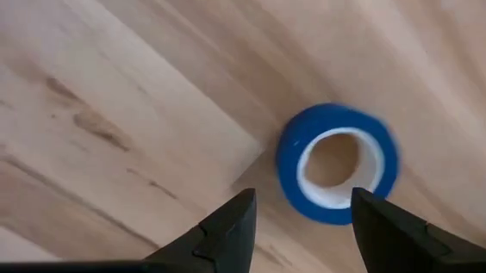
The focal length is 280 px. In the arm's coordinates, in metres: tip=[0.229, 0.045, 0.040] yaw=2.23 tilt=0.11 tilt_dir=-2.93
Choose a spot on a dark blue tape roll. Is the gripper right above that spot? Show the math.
Dark blue tape roll: at (337, 164)
Going straight down, the gripper lands at: (298, 174)
Offset right in the picture ~ 0.026 m
Offset up in the picture ~ -0.004 m
Picture right, in the arm's axes = (cos(yaw), sin(yaw)) = (cos(2.23), sin(2.23)) = (-0.612, 0.790)
Picture up, in the arm's axes = (-sin(yaw), cos(yaw)) = (-0.790, -0.612)
Move = offset right * picture right + offset up * picture up = 0.026 * (-0.612, 0.790) + (-0.004) * (-0.790, -0.612) = (-0.013, 0.023) m
Goal = tip + move = (0.229, 0.045) + (-0.013, 0.023) = (0.216, 0.068) m
Length of the move = sqrt((-0.013)**2 + 0.023**2) = 0.026 m
Lined up (within 0.02 m)? 0.026 >= 0.02, so no
